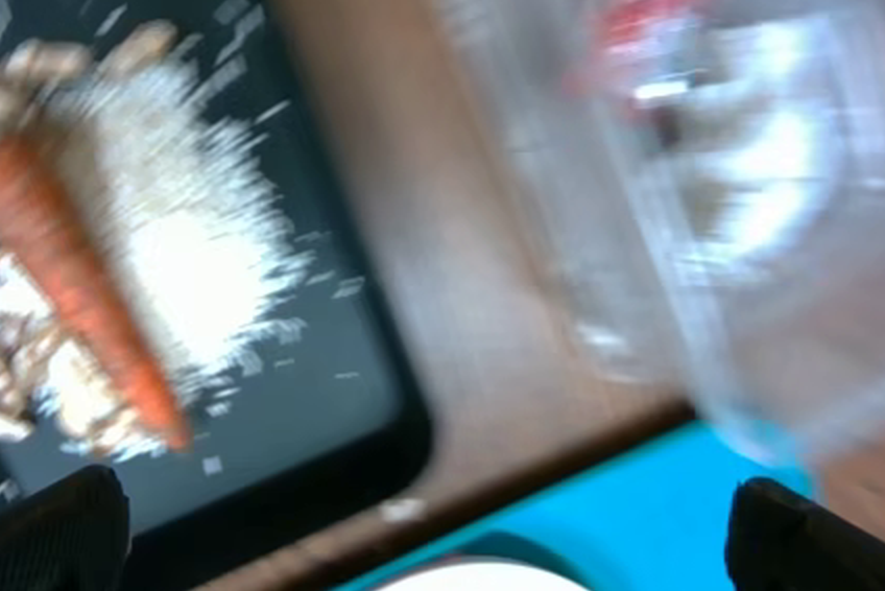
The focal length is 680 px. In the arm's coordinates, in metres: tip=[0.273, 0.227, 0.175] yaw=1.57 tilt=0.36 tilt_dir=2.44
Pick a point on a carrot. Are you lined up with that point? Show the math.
Carrot: at (17, 197)
Where the gripper would land: (317, 263)
Gap right in the picture ≈ -0.096 m
Gap up in the picture ≈ 0.030 m
Picture right, in the arm's axes = (cos(yaw), sin(yaw)) = (cos(1.57), sin(1.57)) = (0.001, 1.000)
Picture up, in the arm's axes = (-sin(yaw), cos(yaw)) = (-1.000, 0.001)
Move = gap right * picture right + gap up * picture up = -0.096 * (0.001, 1.000) + 0.030 * (-1.000, 0.001) = (-0.030, -0.096) m
Target = tip + move = (0.273, 0.227) + (-0.030, -0.096) = (0.243, 0.131) m
Distance to move = sqrt((-0.030)^2 + (-0.096)^2) = 0.101 m
Lined up (within 0.02 m)? 0.101 >= 0.02, so no
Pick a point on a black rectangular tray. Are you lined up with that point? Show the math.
Black rectangular tray: at (318, 439)
Where the gripper would land: (317, 263)
Gap right in the picture ≈ -0.001 m
Gap up in the picture ≈ -0.076 m
Picture right, in the arm's axes = (cos(yaw), sin(yaw)) = (cos(1.57), sin(1.57)) = (0.001, 1.000)
Picture up, in the arm's axes = (-sin(yaw), cos(yaw)) = (-1.000, 0.001)
Move = gap right * picture right + gap up * picture up = -0.001 * (0.001, 1.000) + (-0.076) * (-1.000, 0.001) = (0.076, -0.001) m
Target = tip + move = (0.273, 0.227) + (0.076, -0.001) = (0.349, 0.226) m
Distance to move = sqrt(0.076^2 + (-0.001)^2) = 0.076 m
Lined up (within 0.02 m)? 0.076 >= 0.02, so no
